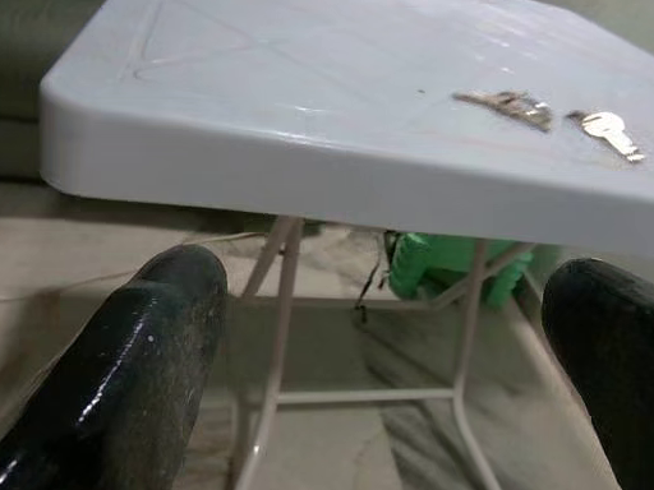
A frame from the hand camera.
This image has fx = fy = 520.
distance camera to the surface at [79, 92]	8.6 inches.
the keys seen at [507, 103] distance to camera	14.0 inches.
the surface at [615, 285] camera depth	3.2 inches.
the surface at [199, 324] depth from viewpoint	3.3 inches.
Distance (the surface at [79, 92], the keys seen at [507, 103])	10.6 inches.
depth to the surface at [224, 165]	9.2 inches.
